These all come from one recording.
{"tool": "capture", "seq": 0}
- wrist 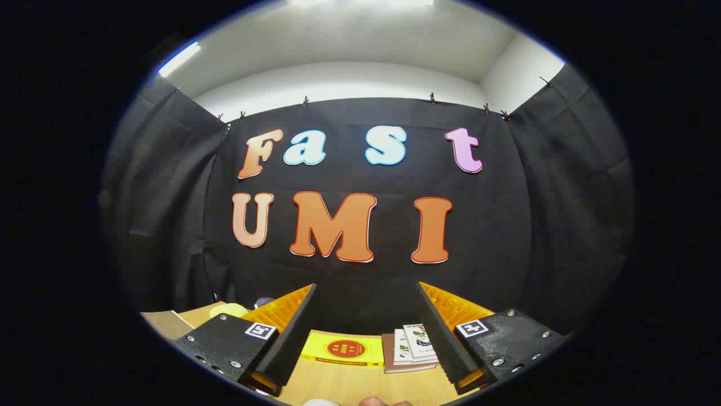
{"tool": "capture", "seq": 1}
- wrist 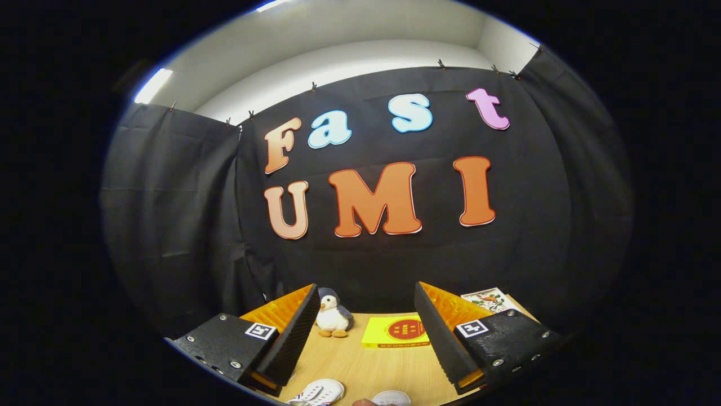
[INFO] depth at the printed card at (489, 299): 46 cm.
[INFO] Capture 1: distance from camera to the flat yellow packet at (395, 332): 46 cm.
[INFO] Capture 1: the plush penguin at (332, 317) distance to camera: 56 cm.
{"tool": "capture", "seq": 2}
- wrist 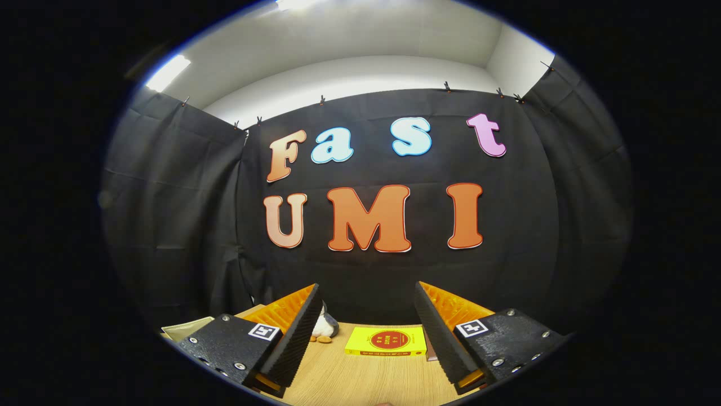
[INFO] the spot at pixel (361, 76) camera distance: 96 cm.
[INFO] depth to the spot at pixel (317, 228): 87 cm.
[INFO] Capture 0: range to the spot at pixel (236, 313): 48 cm.
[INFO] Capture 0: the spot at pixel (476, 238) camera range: 72 cm.
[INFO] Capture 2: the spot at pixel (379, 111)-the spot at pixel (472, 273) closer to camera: The spot at pixel (472, 273).
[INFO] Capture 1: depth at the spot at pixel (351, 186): 82 cm.
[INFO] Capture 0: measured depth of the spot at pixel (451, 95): 94 cm.
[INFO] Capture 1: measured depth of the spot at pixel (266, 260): 104 cm.
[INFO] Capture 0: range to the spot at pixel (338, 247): 78 cm.
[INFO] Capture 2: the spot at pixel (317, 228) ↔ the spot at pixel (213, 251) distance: 73 cm.
